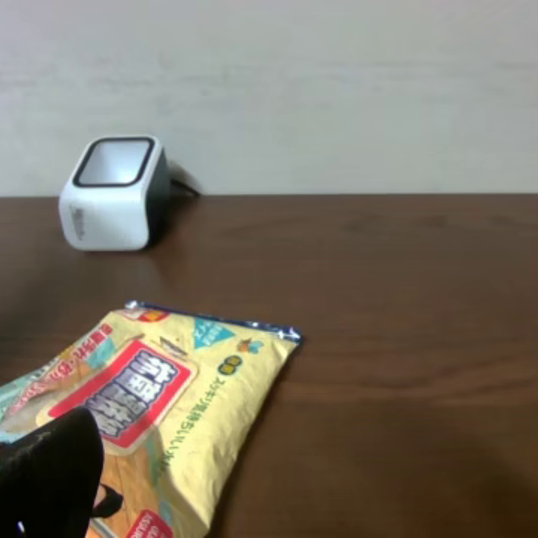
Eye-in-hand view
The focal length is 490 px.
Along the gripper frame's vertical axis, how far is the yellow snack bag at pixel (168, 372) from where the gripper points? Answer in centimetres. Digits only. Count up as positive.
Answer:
-11
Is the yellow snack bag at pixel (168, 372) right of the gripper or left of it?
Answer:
left
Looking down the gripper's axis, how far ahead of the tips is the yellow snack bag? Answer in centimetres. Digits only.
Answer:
17
